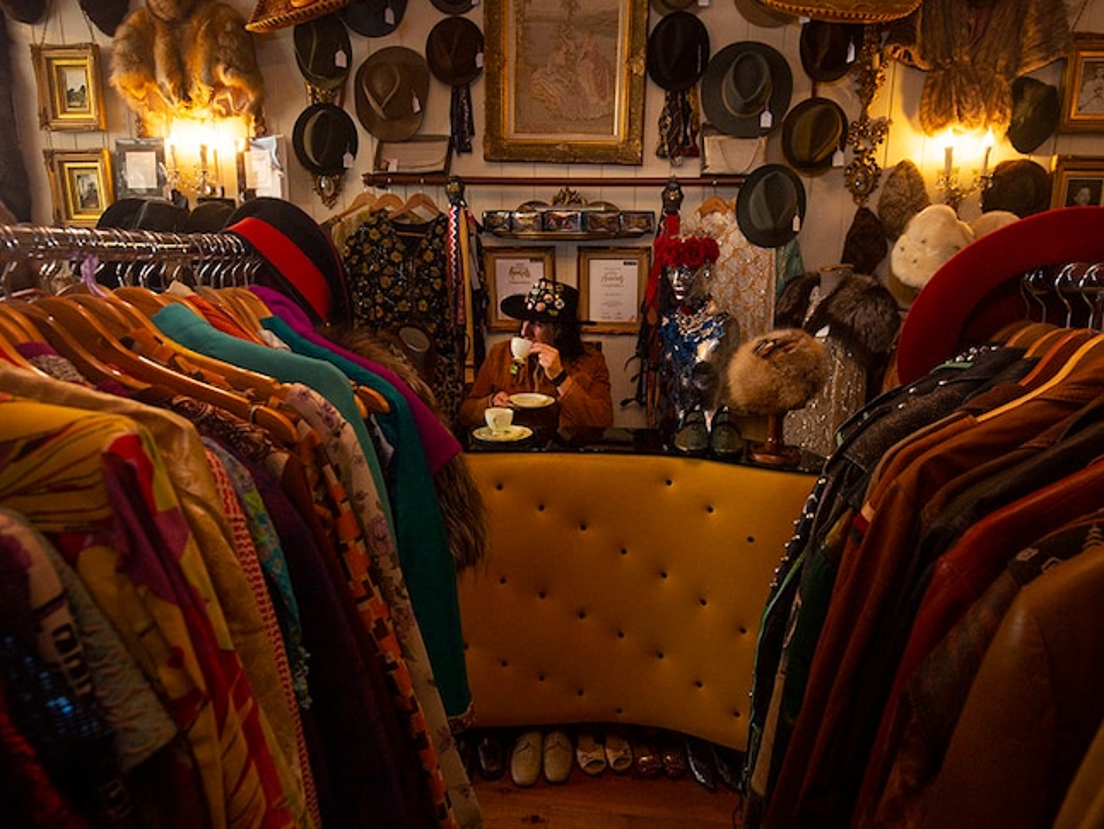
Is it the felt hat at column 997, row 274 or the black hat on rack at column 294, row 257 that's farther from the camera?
The black hat on rack

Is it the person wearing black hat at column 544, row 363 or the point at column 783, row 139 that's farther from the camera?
The point at column 783, row 139

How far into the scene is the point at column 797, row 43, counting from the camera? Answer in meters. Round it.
~2.74 m

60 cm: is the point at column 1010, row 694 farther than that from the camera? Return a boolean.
True

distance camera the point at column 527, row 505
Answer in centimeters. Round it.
~181 cm

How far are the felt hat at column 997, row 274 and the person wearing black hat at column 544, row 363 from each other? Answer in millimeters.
~1349 mm

